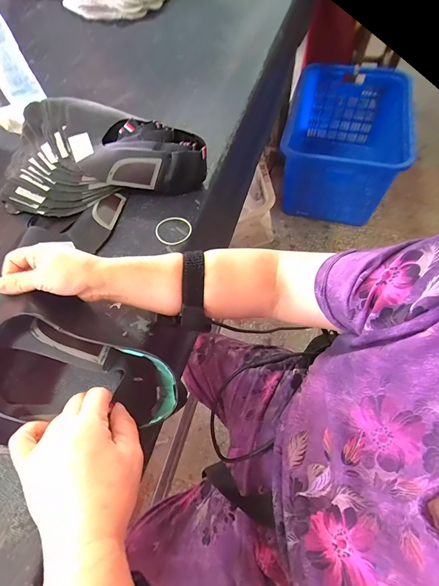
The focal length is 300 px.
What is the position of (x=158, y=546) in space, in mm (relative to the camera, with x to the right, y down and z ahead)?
(-87, 362, 434)

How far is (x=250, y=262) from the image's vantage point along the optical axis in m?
0.301

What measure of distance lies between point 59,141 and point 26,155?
62mm

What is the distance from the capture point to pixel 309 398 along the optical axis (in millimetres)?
273

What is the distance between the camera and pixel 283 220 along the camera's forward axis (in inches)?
51.53

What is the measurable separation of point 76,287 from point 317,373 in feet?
0.787

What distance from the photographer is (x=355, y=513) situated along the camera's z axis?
0.676 feet

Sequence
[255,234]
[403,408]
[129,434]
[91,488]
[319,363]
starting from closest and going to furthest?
[91,488], [403,408], [129,434], [319,363], [255,234]

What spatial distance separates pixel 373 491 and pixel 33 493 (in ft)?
0.751

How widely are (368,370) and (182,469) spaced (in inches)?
33.74

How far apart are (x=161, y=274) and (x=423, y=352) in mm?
217

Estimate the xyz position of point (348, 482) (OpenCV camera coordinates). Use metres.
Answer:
(0.091, 0.134, 0.215)

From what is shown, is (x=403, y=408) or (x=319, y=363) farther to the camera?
(x=319, y=363)

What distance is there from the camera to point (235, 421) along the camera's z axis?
485 millimetres

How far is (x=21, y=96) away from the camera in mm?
557

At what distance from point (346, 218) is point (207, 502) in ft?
3.996

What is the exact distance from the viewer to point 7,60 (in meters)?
0.514

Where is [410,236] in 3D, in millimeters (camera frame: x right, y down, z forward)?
(809, -238, 1286)

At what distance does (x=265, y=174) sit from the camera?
99.6 cm

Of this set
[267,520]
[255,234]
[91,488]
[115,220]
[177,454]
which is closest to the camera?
[91,488]

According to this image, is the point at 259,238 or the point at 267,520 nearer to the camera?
the point at 267,520

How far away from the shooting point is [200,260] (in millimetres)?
302

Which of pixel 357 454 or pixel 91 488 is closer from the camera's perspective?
pixel 91 488
